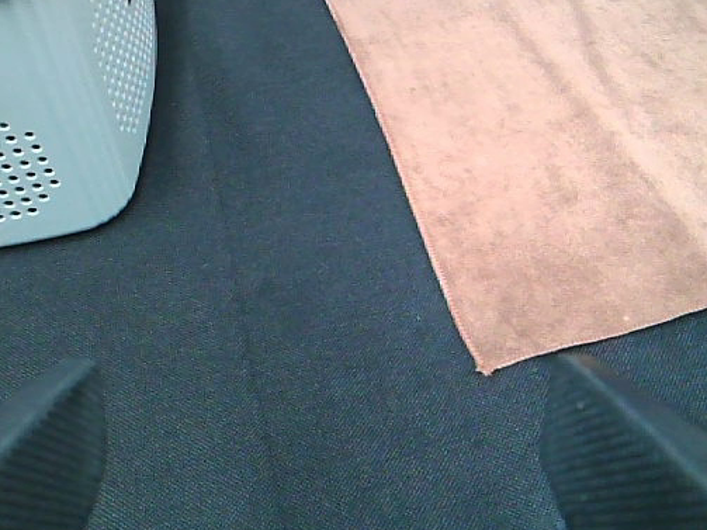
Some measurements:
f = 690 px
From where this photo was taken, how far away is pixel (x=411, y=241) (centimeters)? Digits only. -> 44.9
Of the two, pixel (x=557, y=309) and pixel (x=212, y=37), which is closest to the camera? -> pixel (x=557, y=309)
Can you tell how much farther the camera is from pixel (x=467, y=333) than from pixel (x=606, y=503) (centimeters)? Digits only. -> 30.4
